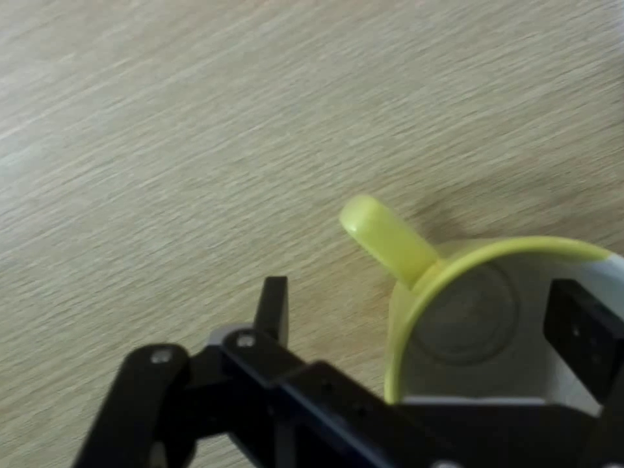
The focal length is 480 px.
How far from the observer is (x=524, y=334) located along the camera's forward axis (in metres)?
0.237

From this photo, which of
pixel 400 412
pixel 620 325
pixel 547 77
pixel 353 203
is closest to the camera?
pixel 400 412

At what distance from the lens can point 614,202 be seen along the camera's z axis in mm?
242

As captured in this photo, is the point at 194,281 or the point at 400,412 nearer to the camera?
the point at 400,412

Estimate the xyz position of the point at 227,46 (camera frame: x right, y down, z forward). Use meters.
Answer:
(-0.043, -0.095, 0.243)

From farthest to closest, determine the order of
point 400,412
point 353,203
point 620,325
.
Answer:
point 353,203
point 620,325
point 400,412

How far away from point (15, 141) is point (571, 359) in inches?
10.63

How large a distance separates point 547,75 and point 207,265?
7.90 inches

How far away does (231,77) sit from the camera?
0.803ft

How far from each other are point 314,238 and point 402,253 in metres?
0.099

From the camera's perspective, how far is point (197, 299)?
256 mm

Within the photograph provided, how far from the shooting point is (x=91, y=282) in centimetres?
25.7

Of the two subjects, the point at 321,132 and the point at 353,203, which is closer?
the point at 353,203

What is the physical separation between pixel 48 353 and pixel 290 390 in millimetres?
223

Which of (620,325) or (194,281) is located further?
(194,281)

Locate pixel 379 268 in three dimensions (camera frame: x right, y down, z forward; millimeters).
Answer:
(36, 18, 250)

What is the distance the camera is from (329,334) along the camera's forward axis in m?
0.254

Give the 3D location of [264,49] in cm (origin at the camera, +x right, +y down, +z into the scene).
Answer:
(-2.4, -9.4, 24.3)

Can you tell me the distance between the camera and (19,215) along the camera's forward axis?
256 millimetres

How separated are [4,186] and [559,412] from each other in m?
0.271

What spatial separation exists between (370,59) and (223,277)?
136mm

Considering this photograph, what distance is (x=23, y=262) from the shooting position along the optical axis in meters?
0.258

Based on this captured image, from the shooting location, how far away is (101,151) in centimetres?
25.1
